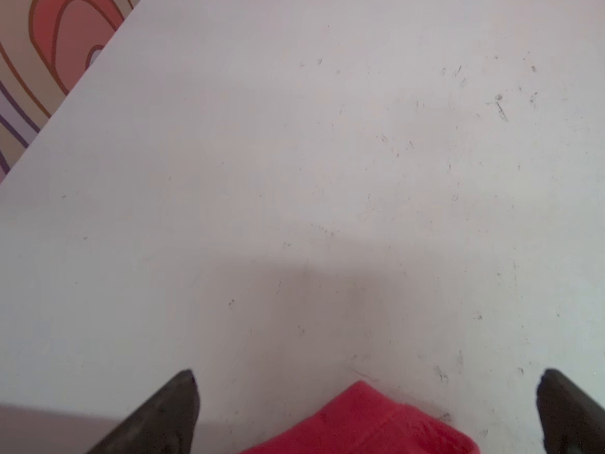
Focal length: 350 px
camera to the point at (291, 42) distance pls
27.8 cm.
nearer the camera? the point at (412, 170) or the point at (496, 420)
The point at (496, 420).
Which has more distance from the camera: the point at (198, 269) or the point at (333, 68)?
The point at (333, 68).
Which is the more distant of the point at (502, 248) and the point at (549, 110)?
The point at (549, 110).
